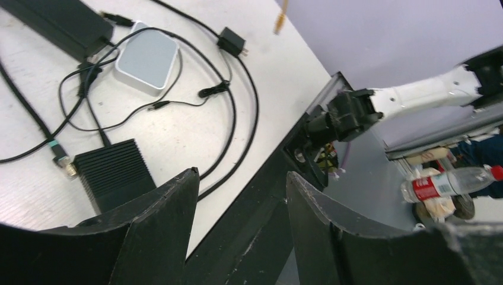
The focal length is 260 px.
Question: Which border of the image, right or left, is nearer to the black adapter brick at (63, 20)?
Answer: left

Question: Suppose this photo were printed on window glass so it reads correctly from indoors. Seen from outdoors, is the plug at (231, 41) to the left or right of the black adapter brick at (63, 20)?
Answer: left

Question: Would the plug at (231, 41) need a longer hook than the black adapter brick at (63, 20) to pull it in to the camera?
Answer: yes

